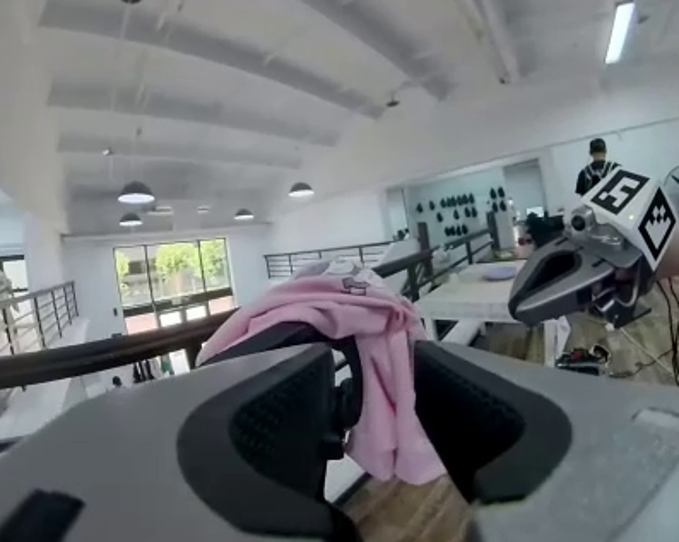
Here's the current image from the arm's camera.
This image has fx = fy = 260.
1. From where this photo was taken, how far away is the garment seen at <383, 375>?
It's 25.6 centimetres away.
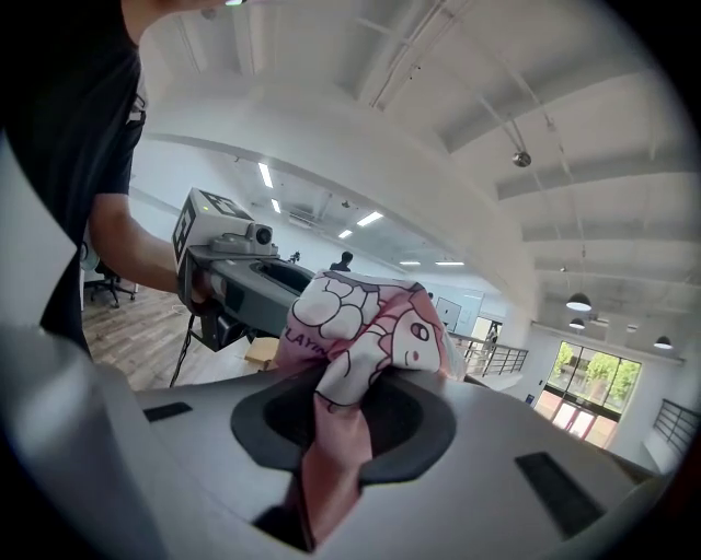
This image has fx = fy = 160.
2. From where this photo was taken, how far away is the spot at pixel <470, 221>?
It's 236.2 centimetres away.
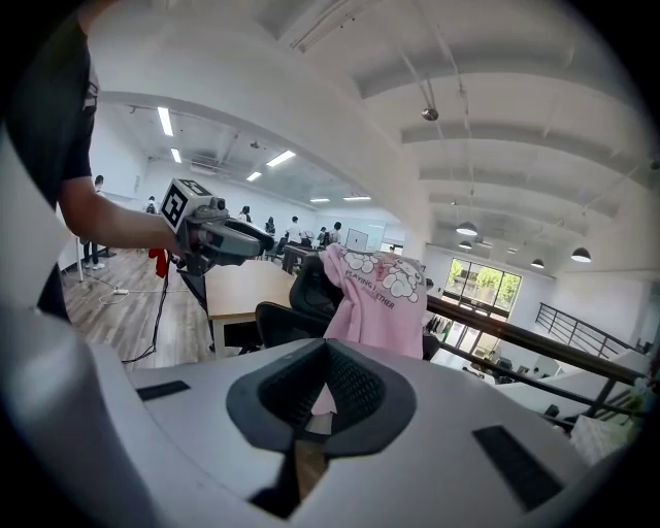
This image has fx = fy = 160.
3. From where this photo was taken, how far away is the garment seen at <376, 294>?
It's 20.2 centimetres away.
